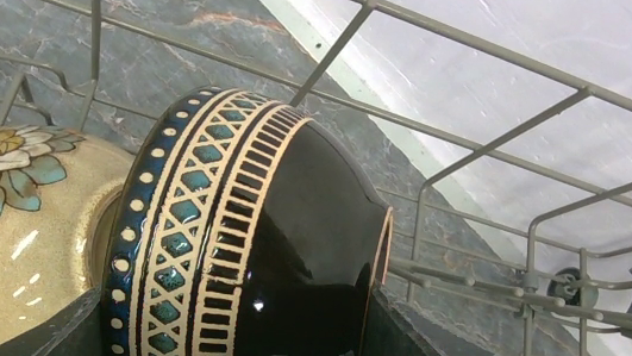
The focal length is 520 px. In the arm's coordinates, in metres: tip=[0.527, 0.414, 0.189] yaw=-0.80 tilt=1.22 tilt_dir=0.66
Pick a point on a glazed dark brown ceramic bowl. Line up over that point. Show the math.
Glazed dark brown ceramic bowl: pixel (245, 264)
Spot straight below the gripper: (239, 291)
Error right in the image ≈ -0.008 m
Error up in the image ≈ -0.001 m
Image right, in the arm's axes = (cos(yaw), sin(yaw)) = (cos(-0.80), sin(-0.80)) = (0.697, -0.717)
Image up, in the arm's axes = (-sin(yaw), cos(yaw)) = (0.717, 0.697)
Move = error right × image right + error up × image up = -0.008 × (0.697, -0.717) + (-0.001) × (0.717, 0.697) = (-0.006, 0.005) m
Target = tip + move = (0.527, 0.414) + (-0.006, 0.005) = (0.521, 0.419) m
Length of the move = √((-0.006)² + 0.005²) = 0.008 m
Lined up before the move (within 0.02 m)? 0.008 < 0.02, so yes
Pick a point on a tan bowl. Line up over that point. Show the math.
Tan bowl: pixel (11, 219)
Spot straight below the gripper: (239, 291)
Error right in the image ≈ -0.070 m
Error up in the image ≈ 0.029 m
Image right, in the arm's axes = (cos(yaw), sin(yaw)) = (cos(-0.80), sin(-0.80)) = (0.697, -0.717)
Image up, in the arm's axes = (-sin(yaw), cos(yaw)) = (0.717, 0.697)
Move = error right × image right + error up × image up = -0.070 × (0.697, -0.717) + 0.029 × (0.717, 0.697) = (-0.028, 0.070) m
Target = tip + move = (0.527, 0.414) + (-0.028, 0.070) = (0.499, 0.484) m
Length of the move = √((-0.028)² + 0.070²) = 0.075 m
Lined up before the move (within 0.02 m)? 0.075 ≥ 0.02, so no
